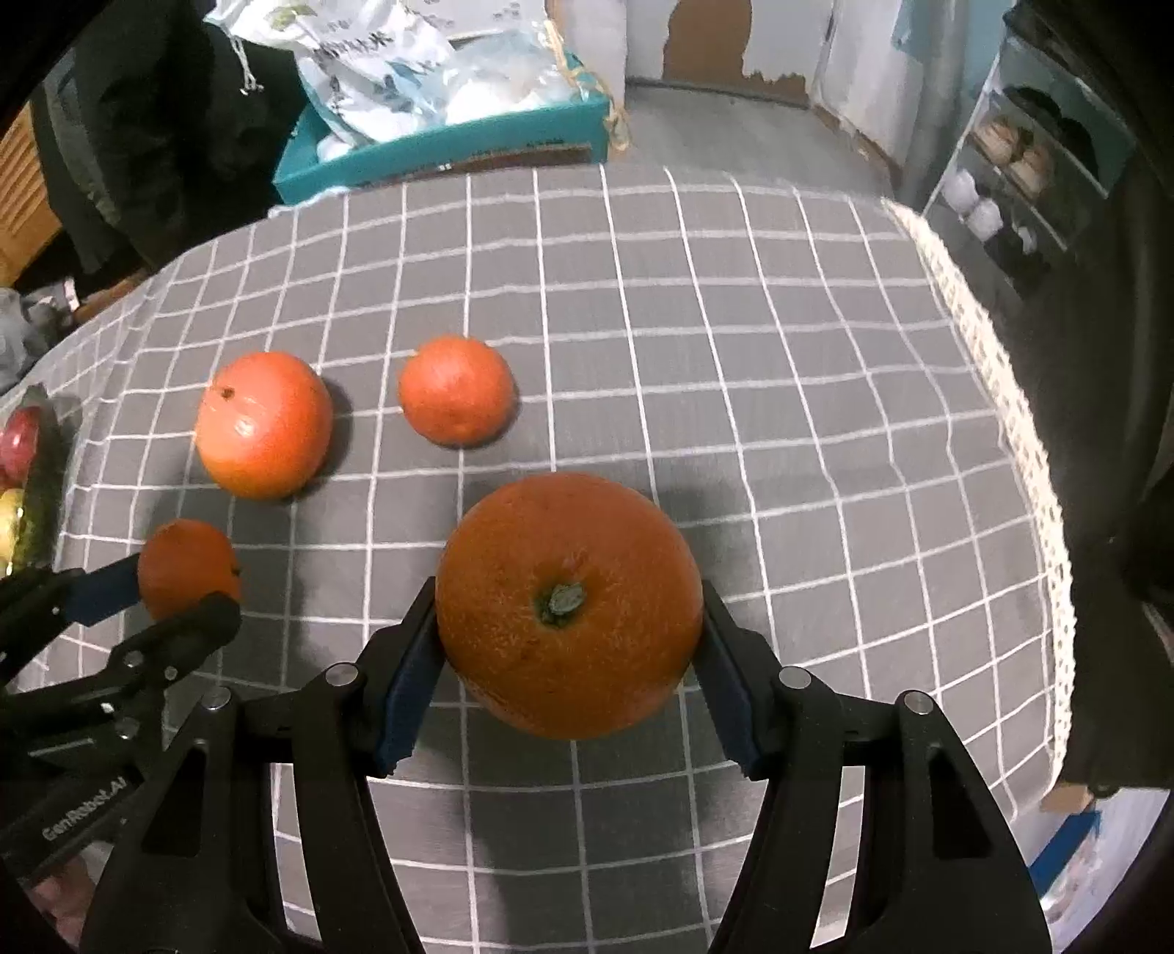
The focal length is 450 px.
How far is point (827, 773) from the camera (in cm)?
4.8
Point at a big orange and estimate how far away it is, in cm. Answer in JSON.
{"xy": [569, 591], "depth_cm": 7.8}
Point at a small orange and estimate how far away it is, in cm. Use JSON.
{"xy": [458, 395], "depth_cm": 16.1}
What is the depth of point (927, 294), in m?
0.195
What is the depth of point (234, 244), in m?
0.227
